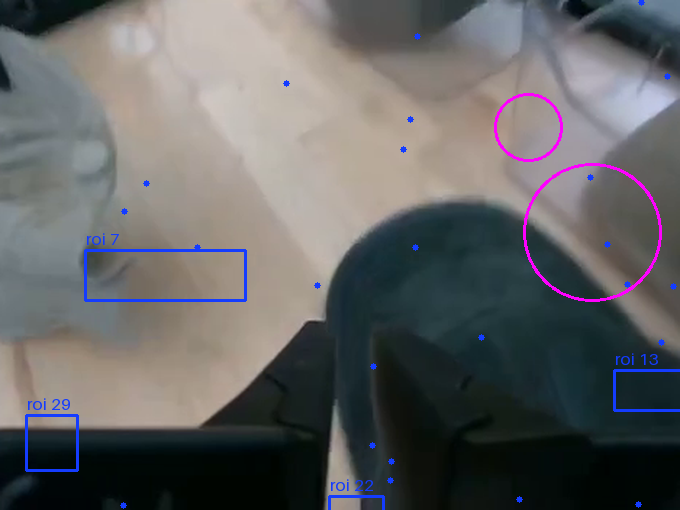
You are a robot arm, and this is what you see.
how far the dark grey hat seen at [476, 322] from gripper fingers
5.4 in
